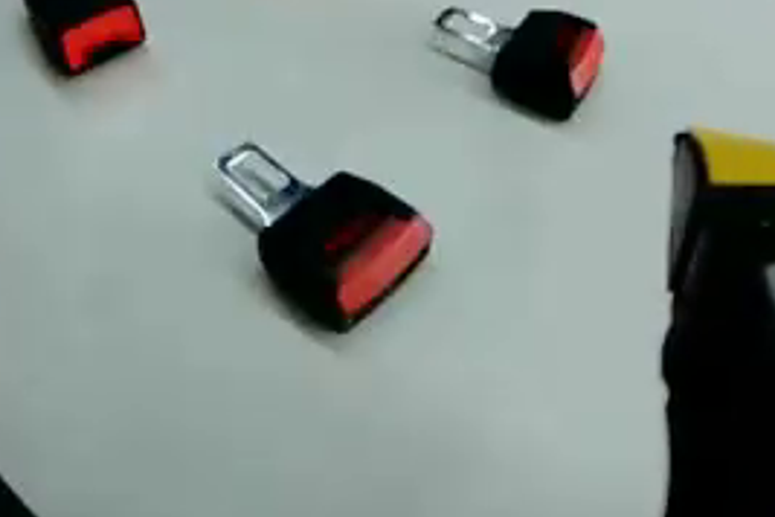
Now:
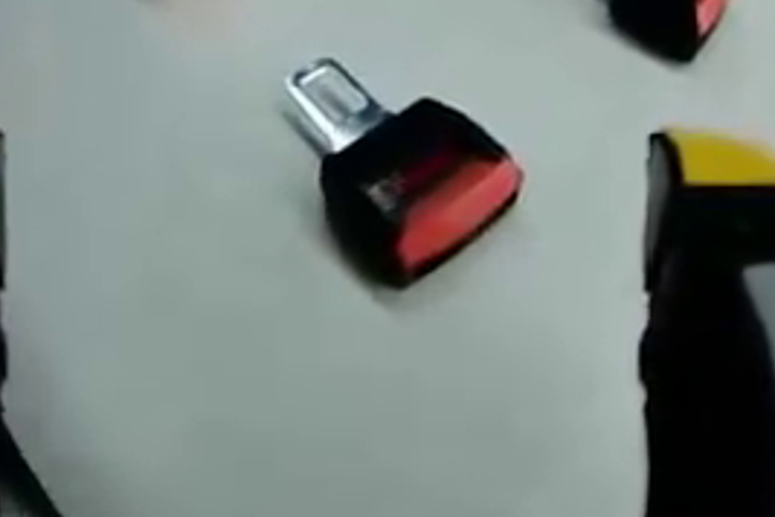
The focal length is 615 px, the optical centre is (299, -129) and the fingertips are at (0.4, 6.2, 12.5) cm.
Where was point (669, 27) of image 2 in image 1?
[546, 93]
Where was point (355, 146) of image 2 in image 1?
[285, 218]
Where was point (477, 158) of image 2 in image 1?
[394, 218]
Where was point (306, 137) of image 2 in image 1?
[238, 215]
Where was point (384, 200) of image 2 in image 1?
[320, 259]
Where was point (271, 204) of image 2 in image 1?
[213, 275]
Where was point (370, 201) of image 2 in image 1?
[307, 261]
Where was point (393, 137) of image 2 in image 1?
[318, 207]
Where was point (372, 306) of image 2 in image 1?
[316, 351]
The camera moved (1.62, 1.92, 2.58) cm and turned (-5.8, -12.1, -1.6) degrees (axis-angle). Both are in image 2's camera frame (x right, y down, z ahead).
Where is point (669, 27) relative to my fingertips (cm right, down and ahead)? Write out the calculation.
Same point in image 1: (546, 93)
Lens distortion: too large to triangulate
Depth by eye ~ 20.4 cm
Right of the camera ~ 14.5 cm
Down from the camera ~ 6.1 cm
Offset = (right, down, depth) - fingertips = (14.5, 6.1, 20.4) - (0.4, 6.2, 12.5) = (14.1, -0.1, 7.9) cm
Would closing now pinch that exact spot? no
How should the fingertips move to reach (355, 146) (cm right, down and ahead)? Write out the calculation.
Same point in image 1: (285, 218)
Lens distortion: too large to triangulate
Depth by eye ~ 17.3 cm
Right of the camera ~ 1.7 cm
Down from the camera ~ 8.4 cm
Offset = (right, down, depth) - fingertips = (1.7, 8.4, 17.3) - (0.4, 6.2, 12.5) = (1.3, 2.2, 4.8) cm
Would closing now pinch that exact spot? no
